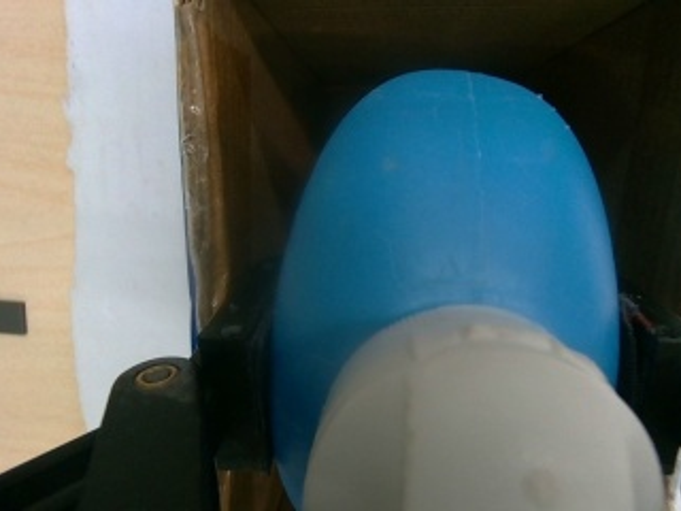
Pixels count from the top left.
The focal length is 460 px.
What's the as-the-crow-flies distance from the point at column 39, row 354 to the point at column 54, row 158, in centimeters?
Around 12.1 cm.

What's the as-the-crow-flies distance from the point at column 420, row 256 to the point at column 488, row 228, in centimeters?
Around 1.1 cm.

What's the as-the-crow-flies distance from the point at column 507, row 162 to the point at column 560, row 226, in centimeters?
Around 1.3 cm.

